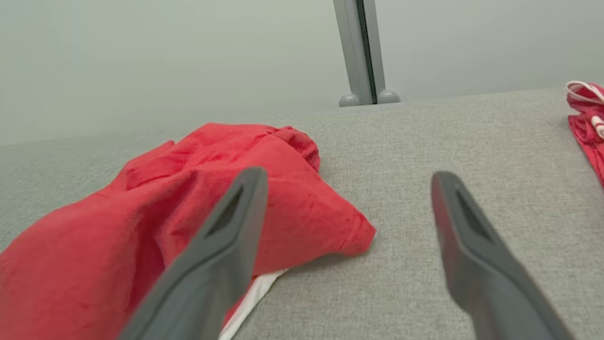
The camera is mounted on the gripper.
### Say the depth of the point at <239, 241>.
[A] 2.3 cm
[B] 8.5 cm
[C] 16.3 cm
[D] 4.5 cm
B

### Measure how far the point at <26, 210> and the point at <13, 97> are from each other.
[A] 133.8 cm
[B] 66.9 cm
B

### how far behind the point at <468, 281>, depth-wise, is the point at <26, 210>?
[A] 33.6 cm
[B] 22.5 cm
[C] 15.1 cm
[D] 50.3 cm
A

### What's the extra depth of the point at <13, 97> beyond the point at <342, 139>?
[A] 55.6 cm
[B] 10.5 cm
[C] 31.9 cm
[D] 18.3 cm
A

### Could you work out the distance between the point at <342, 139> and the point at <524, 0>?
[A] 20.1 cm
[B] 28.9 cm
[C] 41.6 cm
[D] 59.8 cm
C

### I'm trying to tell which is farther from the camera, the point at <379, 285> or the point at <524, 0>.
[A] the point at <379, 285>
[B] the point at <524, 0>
B

